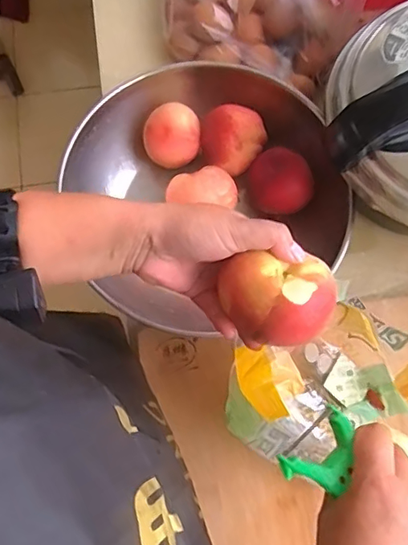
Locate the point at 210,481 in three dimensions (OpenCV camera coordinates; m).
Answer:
(0.006, 0.209, 0.536)

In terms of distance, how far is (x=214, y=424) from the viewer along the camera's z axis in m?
0.553

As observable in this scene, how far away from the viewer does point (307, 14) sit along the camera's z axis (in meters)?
0.599

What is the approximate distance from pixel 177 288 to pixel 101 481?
7.71 inches

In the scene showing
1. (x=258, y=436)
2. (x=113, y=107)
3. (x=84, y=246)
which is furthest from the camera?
(x=113, y=107)

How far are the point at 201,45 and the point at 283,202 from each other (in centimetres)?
22.6

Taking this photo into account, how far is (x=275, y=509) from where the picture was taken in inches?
21.19

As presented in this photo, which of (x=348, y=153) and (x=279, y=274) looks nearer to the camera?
(x=279, y=274)

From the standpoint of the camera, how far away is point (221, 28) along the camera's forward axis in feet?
1.972

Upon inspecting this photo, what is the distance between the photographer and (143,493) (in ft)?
0.750

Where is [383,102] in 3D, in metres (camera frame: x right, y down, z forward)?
(0.152, -0.145, 0.442)

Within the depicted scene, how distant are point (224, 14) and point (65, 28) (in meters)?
1.282

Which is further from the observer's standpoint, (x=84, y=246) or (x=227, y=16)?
(x=227, y=16)

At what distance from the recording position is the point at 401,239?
0.634m

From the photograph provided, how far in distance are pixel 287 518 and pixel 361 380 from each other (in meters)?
0.156

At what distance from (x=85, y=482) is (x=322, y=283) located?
213 millimetres

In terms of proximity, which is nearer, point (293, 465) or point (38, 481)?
point (38, 481)

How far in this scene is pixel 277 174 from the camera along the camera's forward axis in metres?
0.572

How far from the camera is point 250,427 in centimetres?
47.3

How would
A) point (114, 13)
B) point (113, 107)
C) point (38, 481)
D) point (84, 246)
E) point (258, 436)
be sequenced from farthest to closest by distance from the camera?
1. point (114, 13)
2. point (113, 107)
3. point (258, 436)
4. point (84, 246)
5. point (38, 481)

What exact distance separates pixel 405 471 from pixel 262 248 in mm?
167

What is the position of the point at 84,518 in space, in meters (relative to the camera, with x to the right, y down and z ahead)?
(-0.043, 0.088, 0.190)

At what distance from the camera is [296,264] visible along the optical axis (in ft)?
1.193
